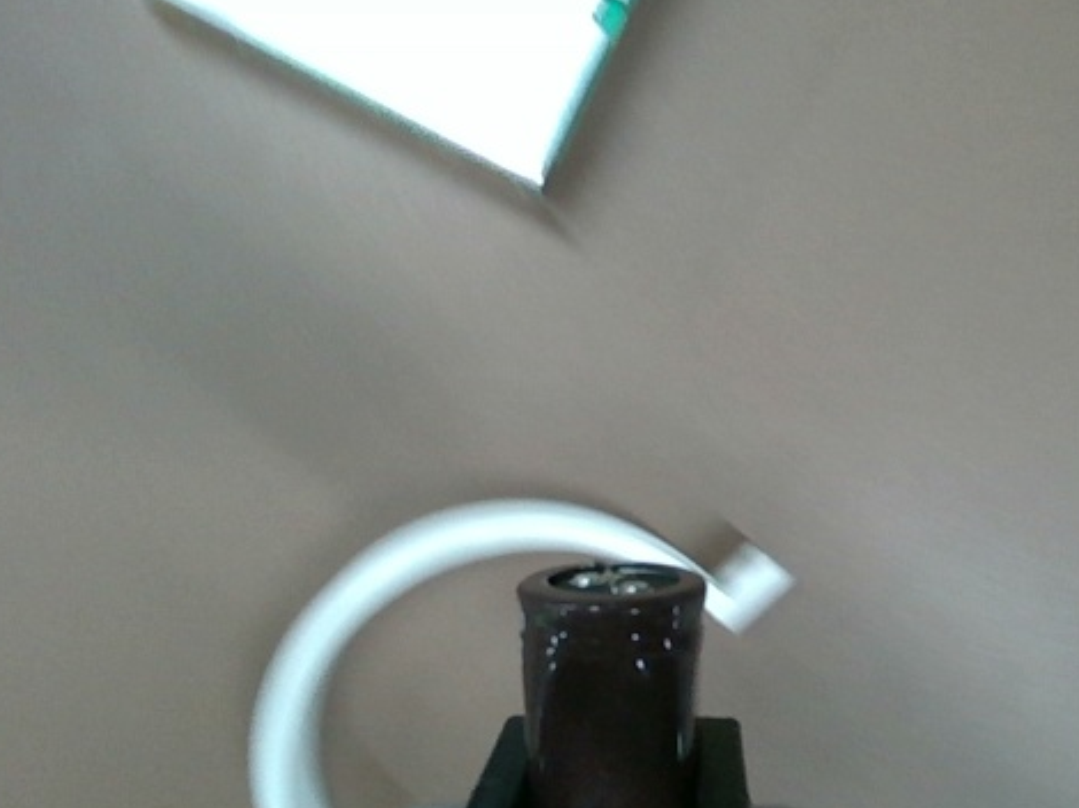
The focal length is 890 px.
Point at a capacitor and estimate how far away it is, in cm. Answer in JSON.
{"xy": [611, 763], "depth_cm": 13.0}
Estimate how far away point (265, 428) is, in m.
0.28
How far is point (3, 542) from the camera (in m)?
0.27
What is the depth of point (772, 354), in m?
0.29
